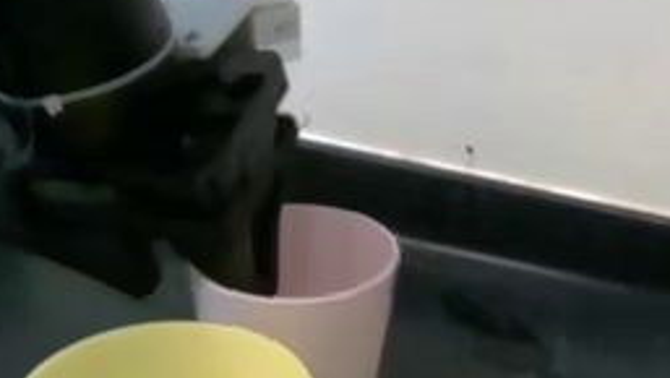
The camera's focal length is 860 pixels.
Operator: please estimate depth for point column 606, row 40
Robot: 468 millimeters
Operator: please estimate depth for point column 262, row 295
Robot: 324 millimeters
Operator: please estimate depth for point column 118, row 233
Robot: 310 millimeters
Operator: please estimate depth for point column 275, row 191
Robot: 330 millimeters
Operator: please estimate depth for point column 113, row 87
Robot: 270 millimeters
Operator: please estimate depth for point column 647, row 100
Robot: 469 millimeters
